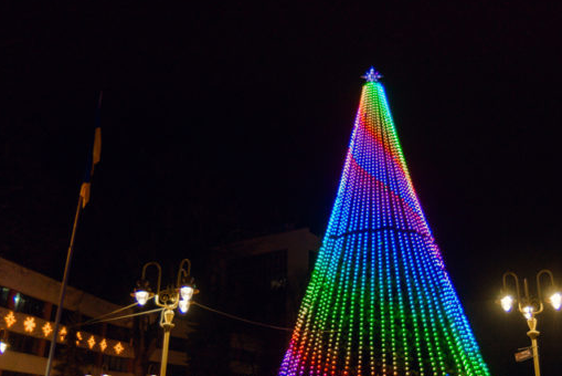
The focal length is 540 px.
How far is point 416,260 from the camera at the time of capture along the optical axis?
53.0 feet

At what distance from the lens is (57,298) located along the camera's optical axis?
40891 millimetres

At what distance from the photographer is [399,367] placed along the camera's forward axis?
15.9 meters

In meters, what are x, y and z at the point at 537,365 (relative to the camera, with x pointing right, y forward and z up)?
(6.40, 12.82, -4.42)

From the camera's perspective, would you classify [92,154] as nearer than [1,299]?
Yes

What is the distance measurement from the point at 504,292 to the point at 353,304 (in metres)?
4.30

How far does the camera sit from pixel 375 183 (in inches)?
674

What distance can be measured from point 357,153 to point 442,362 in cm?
703

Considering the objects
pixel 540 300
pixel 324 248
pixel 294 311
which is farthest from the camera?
pixel 294 311

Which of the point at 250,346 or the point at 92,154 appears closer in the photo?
the point at 92,154

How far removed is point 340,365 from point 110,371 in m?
32.8

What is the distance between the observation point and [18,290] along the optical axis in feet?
121

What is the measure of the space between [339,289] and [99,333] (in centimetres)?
3287

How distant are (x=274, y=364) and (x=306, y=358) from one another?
26.1m

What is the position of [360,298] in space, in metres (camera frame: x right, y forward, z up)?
(2.57, 17.05, -3.53)

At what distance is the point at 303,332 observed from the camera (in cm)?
1708

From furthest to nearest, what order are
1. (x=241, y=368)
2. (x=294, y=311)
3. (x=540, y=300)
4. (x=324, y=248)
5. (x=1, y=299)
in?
(x=241, y=368) → (x=294, y=311) → (x=1, y=299) → (x=324, y=248) → (x=540, y=300)

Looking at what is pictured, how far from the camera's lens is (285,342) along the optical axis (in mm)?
41440

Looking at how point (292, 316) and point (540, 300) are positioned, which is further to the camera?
point (292, 316)

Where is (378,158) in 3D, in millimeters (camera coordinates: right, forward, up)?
(3152, 17304, 939)

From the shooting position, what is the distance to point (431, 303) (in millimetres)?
15476

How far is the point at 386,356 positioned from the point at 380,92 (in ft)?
28.7

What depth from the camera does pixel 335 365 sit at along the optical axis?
55.9 feet
